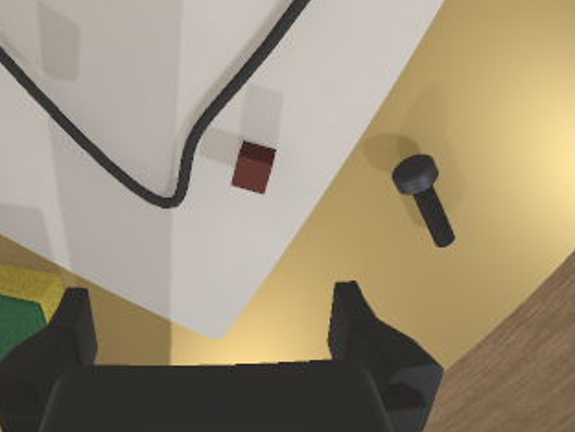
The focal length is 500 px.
Question: What's the z-distance of the bolt @ (x=419, y=181) from the camera in m?
Answer: 0.231 metres.

Question: Estimate how far from the lens the block @ (x=253, y=167) is. In m, please.
Answer: 0.237 metres.

Question: Next, the distance between the block @ (x=253, y=167) and the sponge @ (x=8, y=305). In m, please.
Answer: 0.194 metres.

Question: How far is the spot at (x=363, y=102) from where the picture was taken in m?
Answer: 0.233 metres.

Question: Camera-wise, the sponge @ (x=8, y=305) or the spot at (x=142, y=15), which is closer?
Answer: The spot at (x=142, y=15).

